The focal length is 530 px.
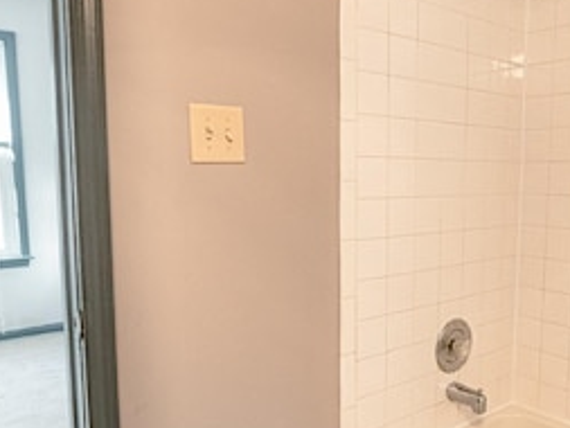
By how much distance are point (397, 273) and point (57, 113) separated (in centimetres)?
95

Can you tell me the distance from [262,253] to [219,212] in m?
0.15

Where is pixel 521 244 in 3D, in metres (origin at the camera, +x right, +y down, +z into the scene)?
(0.89, 0.12, 1.82)

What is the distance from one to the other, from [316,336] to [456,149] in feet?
2.44

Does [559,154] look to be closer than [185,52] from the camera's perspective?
No

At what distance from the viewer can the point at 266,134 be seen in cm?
130

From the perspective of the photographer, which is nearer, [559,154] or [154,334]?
[154,334]

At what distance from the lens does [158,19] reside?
3.83ft

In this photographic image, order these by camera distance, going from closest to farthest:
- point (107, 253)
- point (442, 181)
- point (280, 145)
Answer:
point (107, 253) → point (280, 145) → point (442, 181)

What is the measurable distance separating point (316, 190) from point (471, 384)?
3.13 ft

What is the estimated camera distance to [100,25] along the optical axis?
1090 millimetres

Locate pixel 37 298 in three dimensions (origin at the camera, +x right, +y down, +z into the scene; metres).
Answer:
(-1.81, 0.66, 4.45)

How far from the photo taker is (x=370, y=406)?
1.53m

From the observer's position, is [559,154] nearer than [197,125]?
No

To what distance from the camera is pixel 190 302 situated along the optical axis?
125 cm

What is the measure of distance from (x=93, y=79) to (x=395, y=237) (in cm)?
87

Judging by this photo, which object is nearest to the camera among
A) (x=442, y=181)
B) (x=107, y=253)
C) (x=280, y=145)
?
(x=107, y=253)

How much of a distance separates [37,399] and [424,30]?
2.91 meters

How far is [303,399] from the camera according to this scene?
1.41m

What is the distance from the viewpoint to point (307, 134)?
1355 millimetres

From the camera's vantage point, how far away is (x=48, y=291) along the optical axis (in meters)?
4.49

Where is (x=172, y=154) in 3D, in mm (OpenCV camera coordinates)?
(-222, -124, 1201)

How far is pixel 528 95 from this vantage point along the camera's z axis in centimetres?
176
